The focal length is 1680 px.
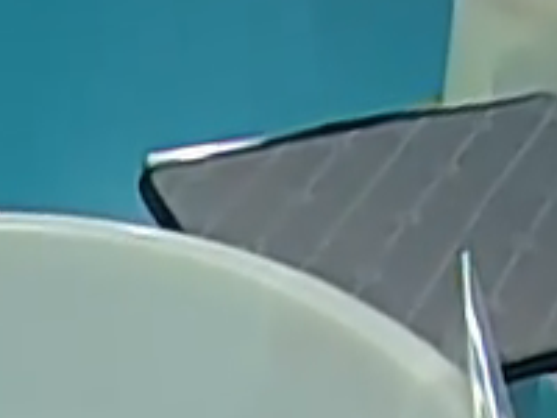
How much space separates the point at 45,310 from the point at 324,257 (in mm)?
192

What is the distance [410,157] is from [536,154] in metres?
0.083

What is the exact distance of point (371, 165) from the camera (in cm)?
106.7

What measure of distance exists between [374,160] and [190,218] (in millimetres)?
129

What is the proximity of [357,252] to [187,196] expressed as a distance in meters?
0.111

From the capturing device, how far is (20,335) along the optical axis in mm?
864

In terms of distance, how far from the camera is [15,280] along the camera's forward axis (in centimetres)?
84.1

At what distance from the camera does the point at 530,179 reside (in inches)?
42.53

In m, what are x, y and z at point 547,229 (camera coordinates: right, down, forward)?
(0.163, 0.013, 1.039)

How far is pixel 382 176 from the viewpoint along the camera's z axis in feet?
3.484

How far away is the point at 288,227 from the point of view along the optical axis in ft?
3.324

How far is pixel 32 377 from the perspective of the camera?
0.885 meters

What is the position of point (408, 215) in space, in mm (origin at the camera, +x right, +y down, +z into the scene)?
(78, 4, 1027)

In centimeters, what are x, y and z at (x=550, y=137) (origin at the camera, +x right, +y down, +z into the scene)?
(17.6, -4.6, 111.1)

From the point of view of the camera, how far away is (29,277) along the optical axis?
841 mm

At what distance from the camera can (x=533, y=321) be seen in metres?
0.964
